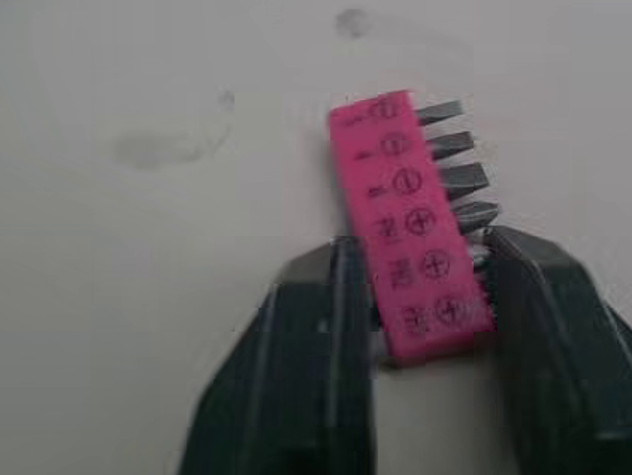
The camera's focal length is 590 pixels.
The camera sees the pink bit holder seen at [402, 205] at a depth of 10 cm.
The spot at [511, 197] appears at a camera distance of 11 cm.
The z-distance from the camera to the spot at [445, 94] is 12 cm.
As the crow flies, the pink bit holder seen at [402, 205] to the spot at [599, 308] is 4 cm.
